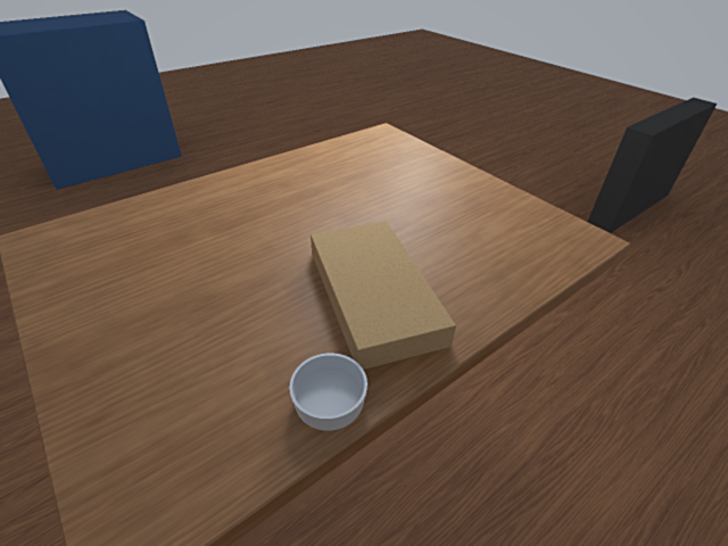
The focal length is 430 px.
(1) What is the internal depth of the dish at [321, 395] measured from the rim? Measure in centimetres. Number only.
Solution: 2.1
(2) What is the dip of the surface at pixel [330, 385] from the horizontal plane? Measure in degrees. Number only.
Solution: 0
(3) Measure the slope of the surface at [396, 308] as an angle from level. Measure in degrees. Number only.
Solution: 0
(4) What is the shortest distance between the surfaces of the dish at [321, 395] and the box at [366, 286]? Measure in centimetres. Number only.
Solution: 0.7
